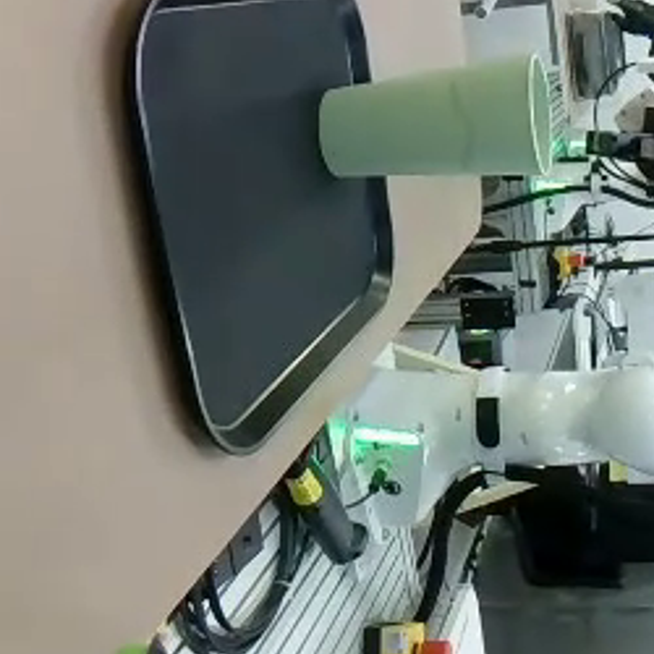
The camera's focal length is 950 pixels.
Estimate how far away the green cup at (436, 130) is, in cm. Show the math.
Physical size ~ 7.1 cm
Opposite edges: (435, 70), (437, 172)
Size in the image = sqrt((437 - 435)**2 + (172 - 70)**2) = 102 px
Depth = focal length * physical size / size in the image = 950 * 7.1 / 102 = 66.1 cm
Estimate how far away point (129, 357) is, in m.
0.44
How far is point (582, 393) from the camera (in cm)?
105.3
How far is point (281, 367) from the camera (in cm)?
60.1
